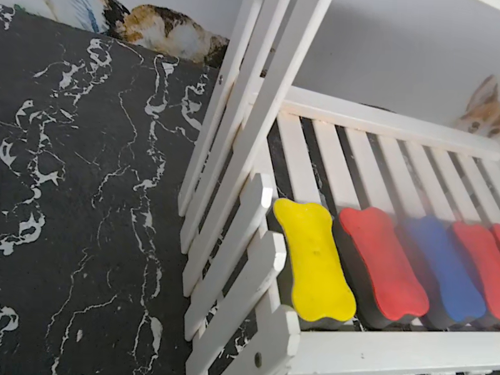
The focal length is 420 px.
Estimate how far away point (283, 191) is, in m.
0.286
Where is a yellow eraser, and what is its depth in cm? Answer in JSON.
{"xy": [323, 298], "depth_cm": 21.3}
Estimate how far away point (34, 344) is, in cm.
28.8
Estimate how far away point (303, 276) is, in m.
0.216
